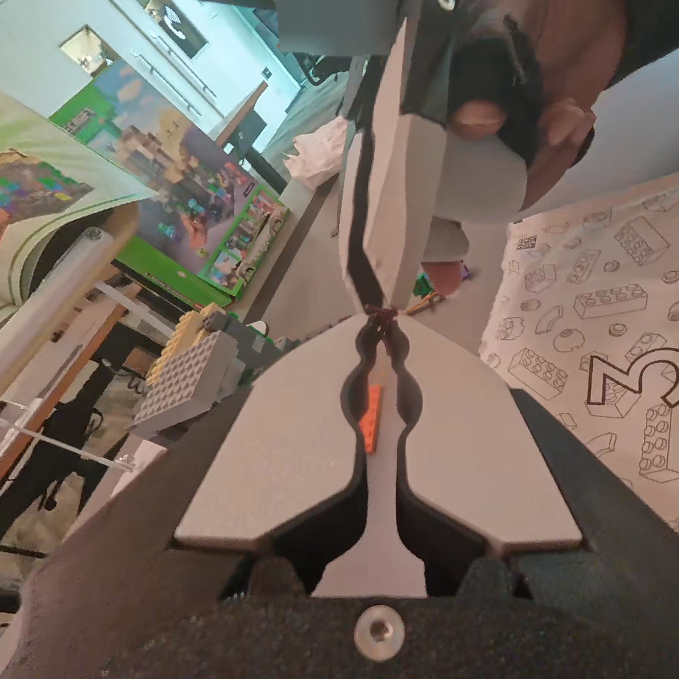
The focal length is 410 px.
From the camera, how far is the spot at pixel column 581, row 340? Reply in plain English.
18.0cm from the camera.
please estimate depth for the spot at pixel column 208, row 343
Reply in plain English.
Depth: 25.3cm.
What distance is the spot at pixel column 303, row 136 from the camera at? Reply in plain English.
74.6cm from the camera.
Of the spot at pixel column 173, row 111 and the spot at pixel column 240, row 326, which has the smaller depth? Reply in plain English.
The closer one is the spot at pixel column 240, row 326.
